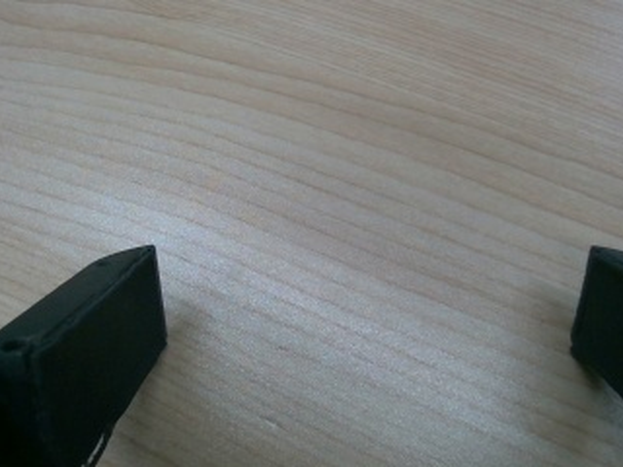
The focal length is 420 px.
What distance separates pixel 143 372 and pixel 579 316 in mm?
84

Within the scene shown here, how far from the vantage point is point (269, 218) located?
111 mm

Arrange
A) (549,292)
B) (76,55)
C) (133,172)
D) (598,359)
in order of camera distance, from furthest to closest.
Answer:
(76,55), (133,172), (549,292), (598,359)

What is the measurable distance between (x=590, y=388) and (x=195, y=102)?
0.128m

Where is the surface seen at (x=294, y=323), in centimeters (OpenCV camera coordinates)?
(-0.4, 2.1, 9.8)

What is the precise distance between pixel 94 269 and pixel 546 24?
0.156 m

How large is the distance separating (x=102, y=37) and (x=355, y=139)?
0.095 metres

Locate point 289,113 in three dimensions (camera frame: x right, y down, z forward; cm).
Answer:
(-0.7, -3.6, 12.7)

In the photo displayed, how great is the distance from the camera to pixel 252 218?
11.1cm

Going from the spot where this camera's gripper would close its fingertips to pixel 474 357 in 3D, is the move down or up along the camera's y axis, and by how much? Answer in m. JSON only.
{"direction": "down", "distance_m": 0.021}

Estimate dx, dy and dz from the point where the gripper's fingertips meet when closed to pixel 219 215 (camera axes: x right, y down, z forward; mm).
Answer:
(-38, -11, 0)

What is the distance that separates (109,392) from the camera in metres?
0.068

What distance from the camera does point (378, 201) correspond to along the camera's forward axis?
11.2 centimetres

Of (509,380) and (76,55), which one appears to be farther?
(76,55)

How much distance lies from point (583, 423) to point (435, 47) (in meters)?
0.115

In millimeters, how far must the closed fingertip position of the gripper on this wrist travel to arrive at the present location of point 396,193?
19

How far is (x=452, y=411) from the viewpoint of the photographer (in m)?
0.088

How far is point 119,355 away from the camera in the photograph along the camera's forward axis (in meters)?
0.070

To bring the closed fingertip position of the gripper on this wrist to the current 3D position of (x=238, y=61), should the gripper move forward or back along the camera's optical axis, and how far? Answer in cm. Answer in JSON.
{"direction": "forward", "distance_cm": 2.6}

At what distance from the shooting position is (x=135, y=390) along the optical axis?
75 mm

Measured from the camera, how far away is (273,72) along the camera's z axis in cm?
13.5

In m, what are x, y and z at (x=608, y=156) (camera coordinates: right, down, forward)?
(0.084, -0.022, 0.115)

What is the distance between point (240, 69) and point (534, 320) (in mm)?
112

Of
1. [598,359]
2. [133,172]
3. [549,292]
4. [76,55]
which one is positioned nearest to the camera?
[598,359]

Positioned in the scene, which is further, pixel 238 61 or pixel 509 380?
pixel 238 61

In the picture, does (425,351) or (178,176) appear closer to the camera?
(425,351)

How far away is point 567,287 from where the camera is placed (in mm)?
99
